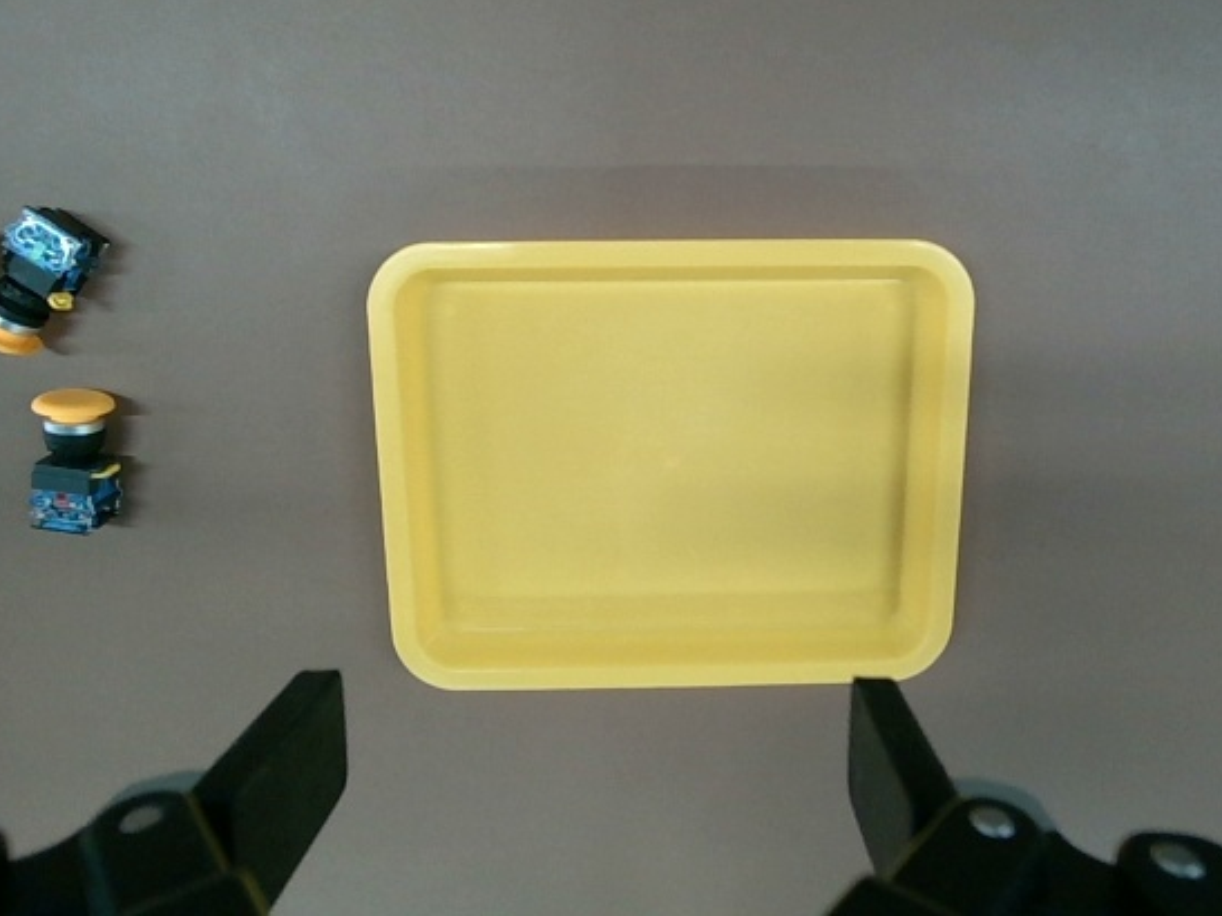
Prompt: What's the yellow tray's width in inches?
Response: 13.0 inches.

